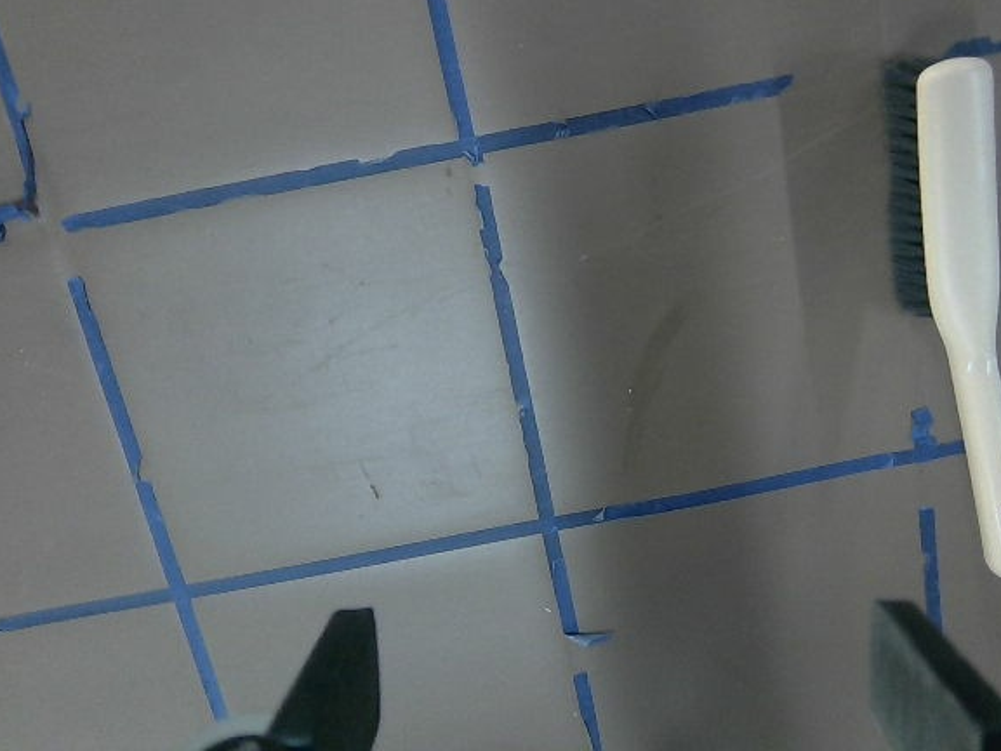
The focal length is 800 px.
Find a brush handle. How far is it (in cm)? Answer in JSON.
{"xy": [958, 86], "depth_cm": 40.8}
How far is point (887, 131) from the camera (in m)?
0.460
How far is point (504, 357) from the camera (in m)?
0.488
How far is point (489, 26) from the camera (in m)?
0.440
